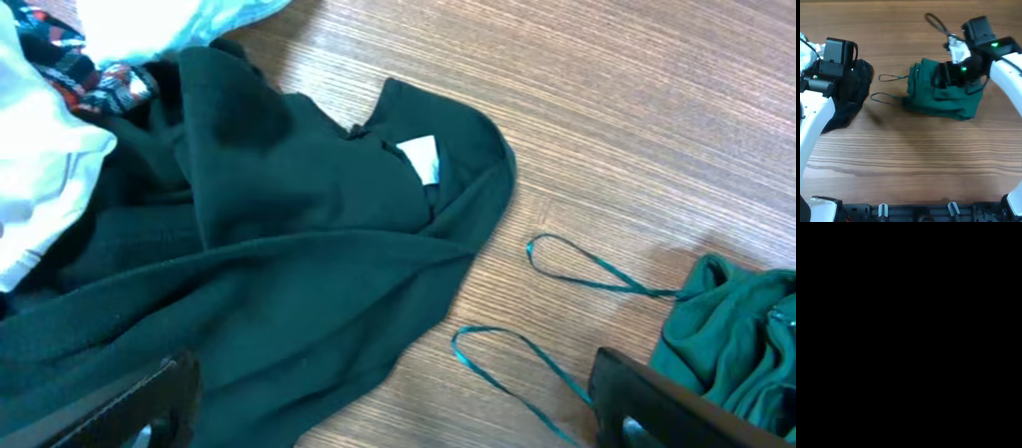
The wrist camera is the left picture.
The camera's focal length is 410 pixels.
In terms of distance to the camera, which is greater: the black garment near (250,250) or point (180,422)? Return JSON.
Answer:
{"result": "black garment near (250,250)"}
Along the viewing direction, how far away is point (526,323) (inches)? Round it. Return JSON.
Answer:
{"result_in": 10}
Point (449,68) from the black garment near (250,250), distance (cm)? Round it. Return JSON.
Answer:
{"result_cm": 18}
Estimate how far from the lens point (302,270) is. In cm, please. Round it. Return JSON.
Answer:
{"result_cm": 19}
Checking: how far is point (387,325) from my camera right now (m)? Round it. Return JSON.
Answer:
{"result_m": 0.24}
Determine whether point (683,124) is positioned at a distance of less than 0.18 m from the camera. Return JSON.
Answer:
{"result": false}
